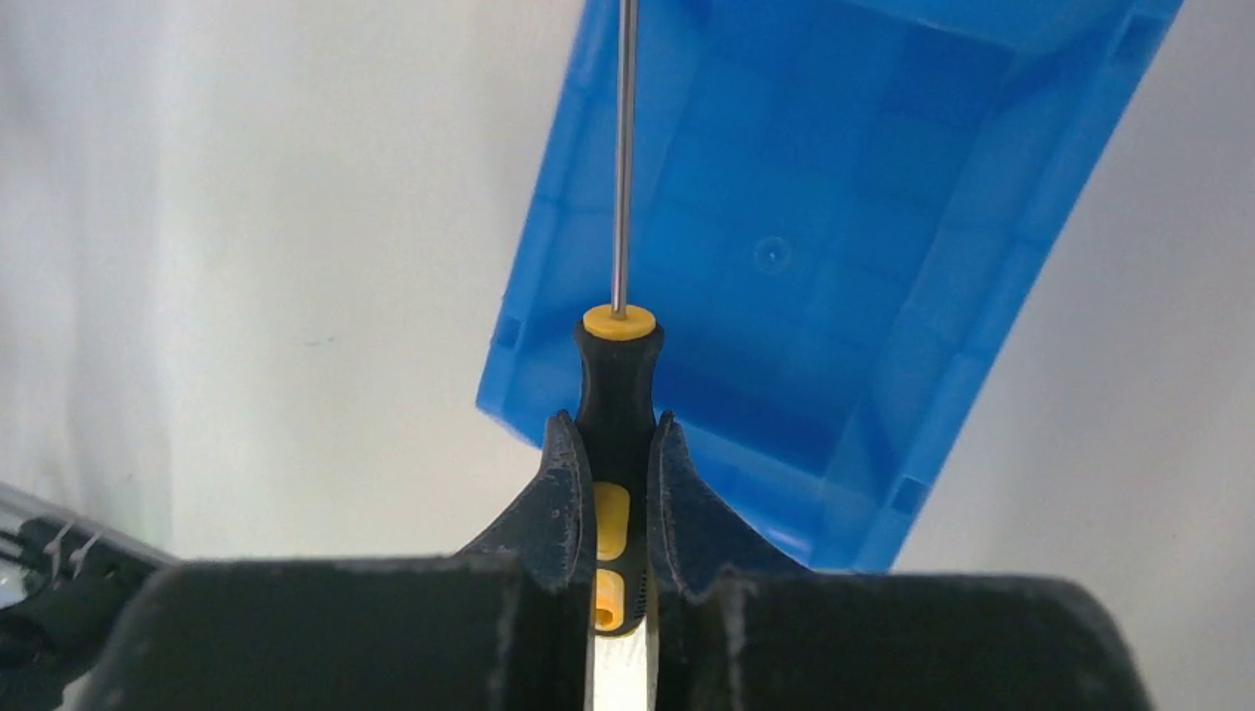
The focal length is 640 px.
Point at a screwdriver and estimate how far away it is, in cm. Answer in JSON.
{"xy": [616, 332], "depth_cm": 11.8}
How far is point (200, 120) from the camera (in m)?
0.376
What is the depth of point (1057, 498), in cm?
28.7
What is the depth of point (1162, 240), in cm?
25.6
